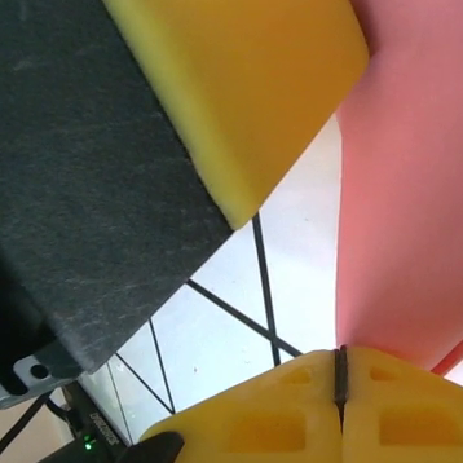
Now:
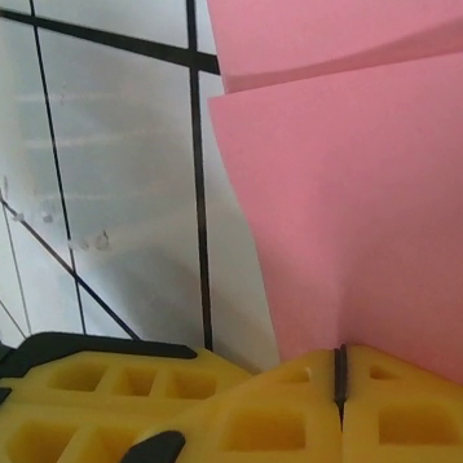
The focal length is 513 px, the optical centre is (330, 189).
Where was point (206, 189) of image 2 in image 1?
hidden
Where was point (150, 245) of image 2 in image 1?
hidden
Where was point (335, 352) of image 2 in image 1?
on the gripper
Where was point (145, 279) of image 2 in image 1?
hidden
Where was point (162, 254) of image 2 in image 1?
hidden
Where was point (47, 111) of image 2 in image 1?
hidden
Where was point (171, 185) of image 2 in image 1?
hidden
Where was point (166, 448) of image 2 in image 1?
on the gripper
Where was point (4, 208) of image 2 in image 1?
hidden
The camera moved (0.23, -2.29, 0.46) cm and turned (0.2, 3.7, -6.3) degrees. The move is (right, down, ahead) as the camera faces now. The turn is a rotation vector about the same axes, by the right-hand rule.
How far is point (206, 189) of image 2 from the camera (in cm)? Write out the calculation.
Match in image 1: hidden, so can't triangulate
Estimated depth ≈ 11.8 cm
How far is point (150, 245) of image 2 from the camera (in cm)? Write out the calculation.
Match in image 1: hidden, so can't triangulate
Estimated depth ≈ 14.8 cm
